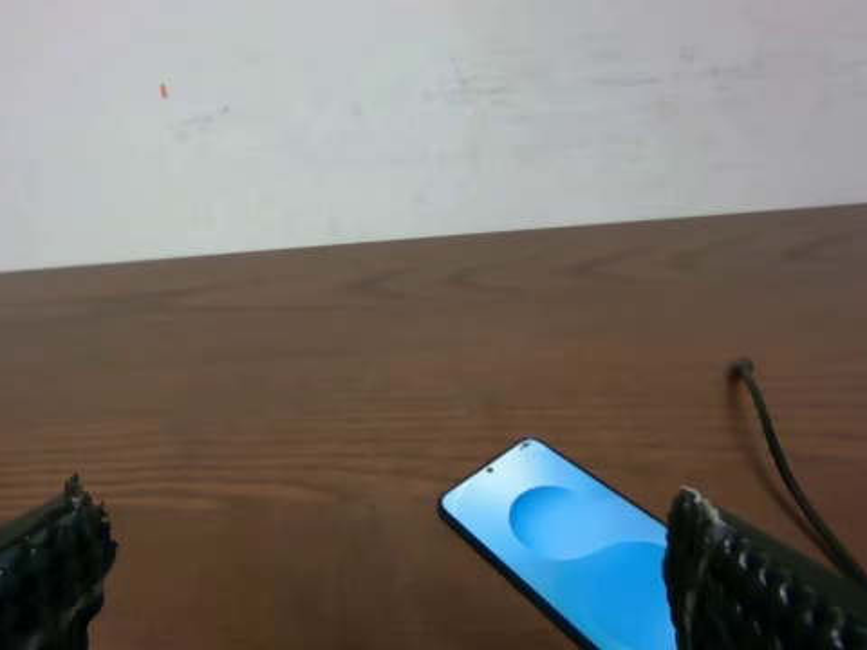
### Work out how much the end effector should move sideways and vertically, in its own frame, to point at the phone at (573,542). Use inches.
3.3 inches right and 5.5 inches down.

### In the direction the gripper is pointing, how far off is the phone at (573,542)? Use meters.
0.132 meters.

